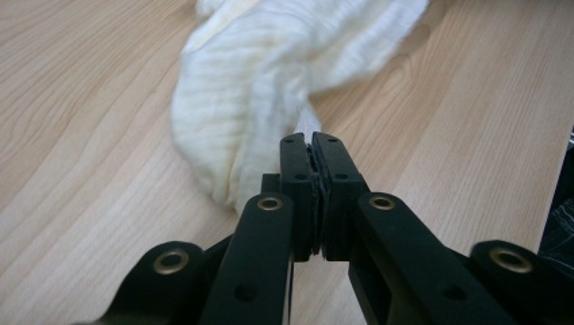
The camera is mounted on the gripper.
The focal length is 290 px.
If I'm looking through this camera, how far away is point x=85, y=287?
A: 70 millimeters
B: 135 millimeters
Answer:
B
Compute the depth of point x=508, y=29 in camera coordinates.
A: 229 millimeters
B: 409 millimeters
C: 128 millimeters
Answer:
A
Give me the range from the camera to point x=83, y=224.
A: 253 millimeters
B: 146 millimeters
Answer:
B
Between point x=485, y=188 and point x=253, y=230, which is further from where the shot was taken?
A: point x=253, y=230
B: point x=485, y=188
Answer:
B
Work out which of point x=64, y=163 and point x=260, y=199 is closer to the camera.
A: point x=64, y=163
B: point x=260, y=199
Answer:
B
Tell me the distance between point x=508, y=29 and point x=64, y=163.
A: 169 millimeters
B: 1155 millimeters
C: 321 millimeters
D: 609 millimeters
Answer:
C
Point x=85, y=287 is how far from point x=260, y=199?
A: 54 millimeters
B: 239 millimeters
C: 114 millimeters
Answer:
C
